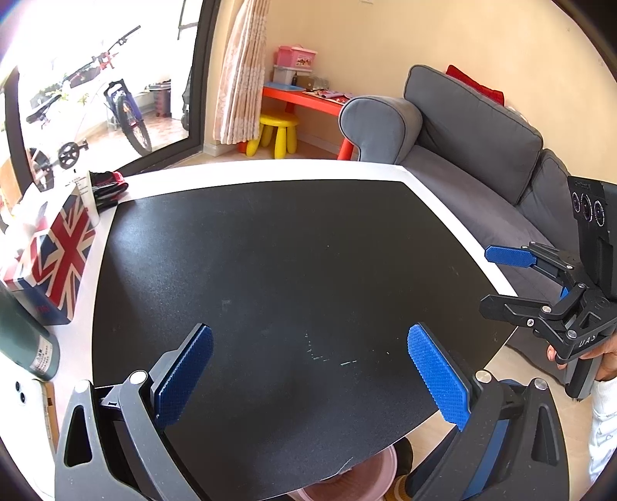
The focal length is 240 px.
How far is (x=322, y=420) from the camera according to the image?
0.187 metres

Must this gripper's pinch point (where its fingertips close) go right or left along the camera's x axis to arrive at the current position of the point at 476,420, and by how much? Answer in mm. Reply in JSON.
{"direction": "right", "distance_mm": 49}

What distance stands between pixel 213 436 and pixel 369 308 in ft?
0.746

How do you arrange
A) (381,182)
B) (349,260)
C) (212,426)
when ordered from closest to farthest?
(212,426)
(349,260)
(381,182)

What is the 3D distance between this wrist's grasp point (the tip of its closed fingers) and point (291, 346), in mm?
117

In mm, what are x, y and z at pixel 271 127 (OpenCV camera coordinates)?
(-257, -859, 1330)

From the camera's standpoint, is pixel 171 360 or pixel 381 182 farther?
pixel 381 182

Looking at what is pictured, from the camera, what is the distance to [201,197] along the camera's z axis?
1.172 ft

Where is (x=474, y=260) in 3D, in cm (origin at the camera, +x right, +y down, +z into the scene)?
(34.1, -0.3, 41.3)

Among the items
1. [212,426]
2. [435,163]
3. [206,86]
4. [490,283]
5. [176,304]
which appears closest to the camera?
[212,426]

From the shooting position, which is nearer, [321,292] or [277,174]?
[321,292]

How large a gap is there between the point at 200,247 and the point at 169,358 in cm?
24.0

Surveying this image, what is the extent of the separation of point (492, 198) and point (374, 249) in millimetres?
881

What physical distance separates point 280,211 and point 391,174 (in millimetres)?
369

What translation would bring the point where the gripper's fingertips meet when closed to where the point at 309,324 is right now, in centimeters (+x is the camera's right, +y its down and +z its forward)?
(-0.2, 3.4, 12.4)

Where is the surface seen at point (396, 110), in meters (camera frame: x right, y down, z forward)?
(0.256, -0.456, 0.572)

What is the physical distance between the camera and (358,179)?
50.9 centimetres

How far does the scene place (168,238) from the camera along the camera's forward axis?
0.942 feet

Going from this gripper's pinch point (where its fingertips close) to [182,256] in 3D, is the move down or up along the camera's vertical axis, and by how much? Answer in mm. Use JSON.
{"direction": "up", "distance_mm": 42}

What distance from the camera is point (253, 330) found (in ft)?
0.774

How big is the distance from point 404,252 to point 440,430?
0.679 m

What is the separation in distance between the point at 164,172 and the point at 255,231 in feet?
0.867

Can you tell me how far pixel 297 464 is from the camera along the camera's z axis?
0.153m

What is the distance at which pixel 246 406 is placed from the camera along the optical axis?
18.2 centimetres

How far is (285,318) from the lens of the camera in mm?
253

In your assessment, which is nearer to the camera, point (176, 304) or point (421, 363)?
point (421, 363)

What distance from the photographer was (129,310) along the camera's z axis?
0.208m
